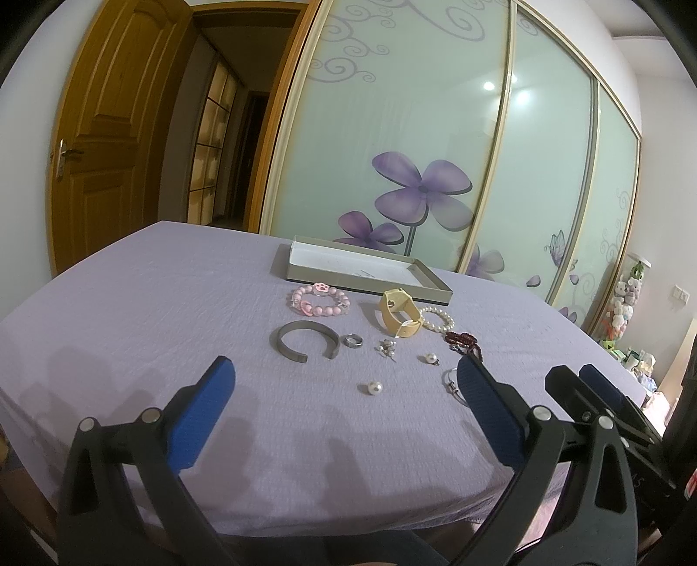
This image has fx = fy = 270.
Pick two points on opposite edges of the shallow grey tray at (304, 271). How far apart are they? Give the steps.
Actual size ~ 31.2 cm
Edges: (287, 257), (444, 283)
Size in pixels = sqrt((444 - 287)**2 + (283 - 257)**2) = 159 px
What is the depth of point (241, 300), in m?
0.323
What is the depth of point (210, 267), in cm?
38.3
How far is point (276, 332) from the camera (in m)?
0.281
